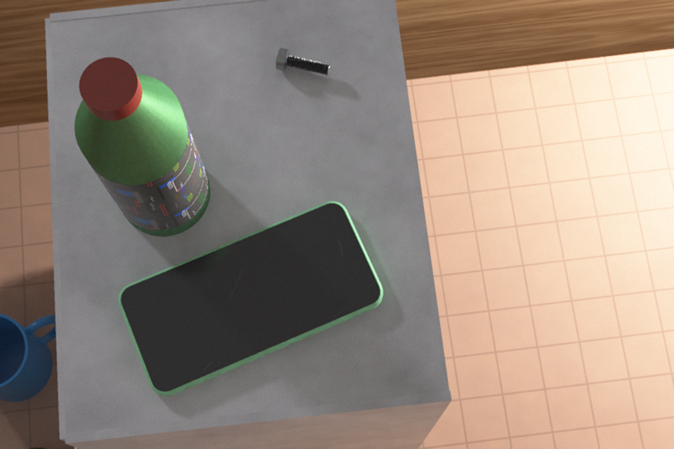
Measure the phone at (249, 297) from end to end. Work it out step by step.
True span ≈ 15.8 cm
Edge pixels: (135, 346), (364, 250)
Span in pixels = √((364 - 135)² + (346 - 250)²) = 248 px
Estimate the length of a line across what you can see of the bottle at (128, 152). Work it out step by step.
True span ≈ 5.9 cm
Edge pixels: (96, 174), (185, 116)
Span in pixels = √((185 - 96)² + (174 - 116)²) = 106 px
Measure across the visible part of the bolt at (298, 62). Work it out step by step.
True span ≈ 3.7 cm
Edge pixels: (276, 57), (329, 70)
Span in pixels = √((329 - 276)² + (70 - 57)²) = 55 px
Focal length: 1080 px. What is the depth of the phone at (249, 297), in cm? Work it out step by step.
Distance from the camera = focal length × true span / span in pixels = 1080 × 15.8 / 248 = 68.8 cm
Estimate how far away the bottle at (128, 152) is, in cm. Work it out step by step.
Distance from the camera = focal length × true span / span in pixels = 1080 × 5.9 / 106 = 60.1 cm
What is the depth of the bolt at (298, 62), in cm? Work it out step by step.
Distance from the camera = focal length × true span / span in pixels = 1080 × 3.7 / 55 = 72.7 cm
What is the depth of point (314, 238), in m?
0.702
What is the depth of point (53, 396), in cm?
127.4
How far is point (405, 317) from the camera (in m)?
0.695
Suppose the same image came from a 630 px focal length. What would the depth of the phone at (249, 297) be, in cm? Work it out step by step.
Distance from the camera = focal length × true span / span in pixels = 630 × 15.8 / 248 = 40.1 cm
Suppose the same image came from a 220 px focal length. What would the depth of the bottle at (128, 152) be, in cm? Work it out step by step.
Distance from the camera = focal length × true span / span in pixels = 220 × 5.9 / 106 = 12.2 cm
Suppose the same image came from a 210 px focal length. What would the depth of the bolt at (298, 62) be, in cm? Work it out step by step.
Distance from the camera = focal length × true span / span in pixels = 210 × 3.7 / 55 = 14.1 cm
